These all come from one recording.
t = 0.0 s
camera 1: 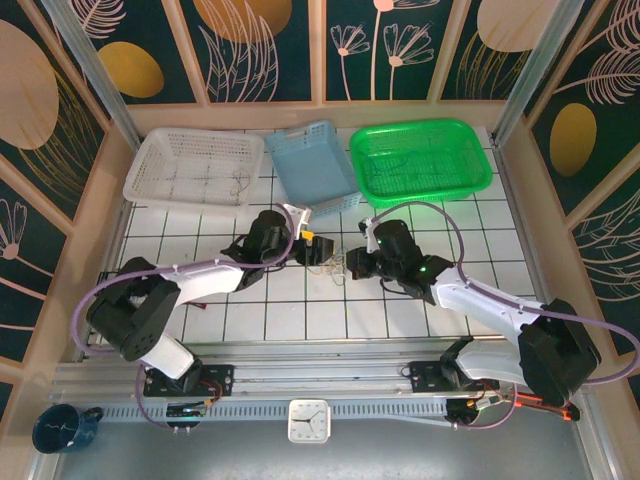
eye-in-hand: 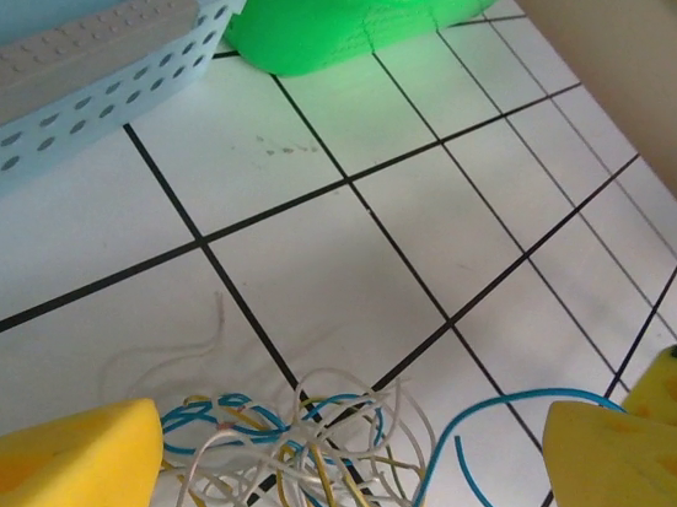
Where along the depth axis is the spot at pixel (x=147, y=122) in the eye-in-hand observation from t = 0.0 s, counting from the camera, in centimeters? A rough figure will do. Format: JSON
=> {"estimate_cm": 23}
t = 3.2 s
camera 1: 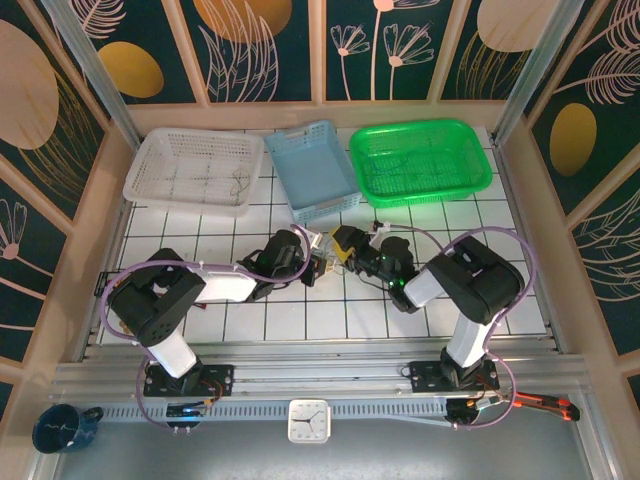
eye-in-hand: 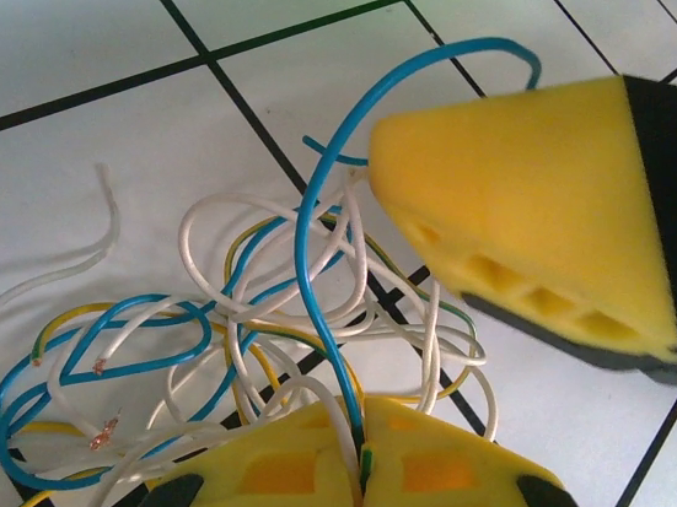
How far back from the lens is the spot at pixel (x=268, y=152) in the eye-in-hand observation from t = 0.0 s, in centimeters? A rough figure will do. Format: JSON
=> {"estimate_cm": 26}
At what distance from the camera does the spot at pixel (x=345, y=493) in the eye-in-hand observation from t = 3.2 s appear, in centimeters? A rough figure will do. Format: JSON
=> {"estimate_cm": 6}
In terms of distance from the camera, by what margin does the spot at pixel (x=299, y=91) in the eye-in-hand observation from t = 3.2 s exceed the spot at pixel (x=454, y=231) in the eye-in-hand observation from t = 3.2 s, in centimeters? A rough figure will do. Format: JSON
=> {"estimate_cm": 9}
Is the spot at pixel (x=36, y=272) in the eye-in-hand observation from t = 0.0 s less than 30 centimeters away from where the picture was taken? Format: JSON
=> {"estimate": true}
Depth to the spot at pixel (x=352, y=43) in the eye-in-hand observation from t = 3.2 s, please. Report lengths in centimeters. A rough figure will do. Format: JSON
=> {"estimate_cm": 19}
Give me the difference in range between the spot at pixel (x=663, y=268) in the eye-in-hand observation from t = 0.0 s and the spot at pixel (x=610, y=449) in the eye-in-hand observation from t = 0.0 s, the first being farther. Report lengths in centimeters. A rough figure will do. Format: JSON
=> {"estimate_cm": 35}
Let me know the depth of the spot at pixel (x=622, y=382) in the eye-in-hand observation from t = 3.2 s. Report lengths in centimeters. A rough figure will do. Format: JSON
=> {"estimate_cm": 18}
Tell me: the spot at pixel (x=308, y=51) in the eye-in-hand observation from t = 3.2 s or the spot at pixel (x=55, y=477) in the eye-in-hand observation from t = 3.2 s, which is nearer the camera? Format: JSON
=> {"estimate": "spot at pixel (x=55, y=477) in the eye-in-hand observation from t = 3.2 s"}
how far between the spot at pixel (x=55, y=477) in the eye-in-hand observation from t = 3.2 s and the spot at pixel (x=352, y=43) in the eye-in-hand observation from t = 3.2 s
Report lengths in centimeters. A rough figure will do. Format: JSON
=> {"estimate_cm": 17}
